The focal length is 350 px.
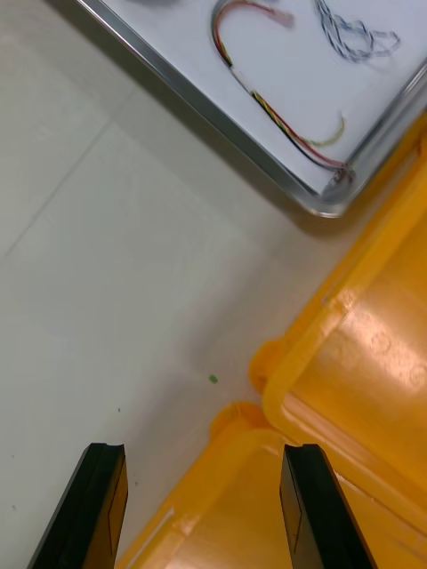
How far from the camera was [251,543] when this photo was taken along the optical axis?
0.31 metres

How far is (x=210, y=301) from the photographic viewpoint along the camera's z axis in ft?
0.95

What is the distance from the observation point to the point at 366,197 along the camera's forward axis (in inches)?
11.87

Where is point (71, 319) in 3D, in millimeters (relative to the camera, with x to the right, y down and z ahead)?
(-106, 28, 276)

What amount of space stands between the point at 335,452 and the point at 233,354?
104 mm

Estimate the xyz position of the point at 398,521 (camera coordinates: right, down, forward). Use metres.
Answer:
(0.143, 0.176, 0.258)

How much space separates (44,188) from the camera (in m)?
0.26

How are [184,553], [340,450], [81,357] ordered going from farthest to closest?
[184,553] > [81,357] > [340,450]

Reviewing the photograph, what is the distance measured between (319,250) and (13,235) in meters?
0.24

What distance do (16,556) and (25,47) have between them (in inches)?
15.89

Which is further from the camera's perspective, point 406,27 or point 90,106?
point 406,27

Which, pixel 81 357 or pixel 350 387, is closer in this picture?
pixel 81 357

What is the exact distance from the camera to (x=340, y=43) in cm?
28.5

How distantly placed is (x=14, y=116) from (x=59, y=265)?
114 millimetres

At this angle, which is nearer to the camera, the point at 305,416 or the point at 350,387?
the point at 305,416

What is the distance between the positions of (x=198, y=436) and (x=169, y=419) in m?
0.03

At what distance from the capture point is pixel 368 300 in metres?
0.31

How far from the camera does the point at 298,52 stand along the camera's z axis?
28.1 cm

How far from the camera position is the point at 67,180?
0.873 ft

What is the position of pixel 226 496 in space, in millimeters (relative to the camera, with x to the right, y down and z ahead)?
(18, 187, 307)

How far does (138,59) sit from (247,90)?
87mm

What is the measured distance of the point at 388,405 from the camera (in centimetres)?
32.0

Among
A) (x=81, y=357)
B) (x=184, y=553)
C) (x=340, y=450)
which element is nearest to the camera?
(x=340, y=450)
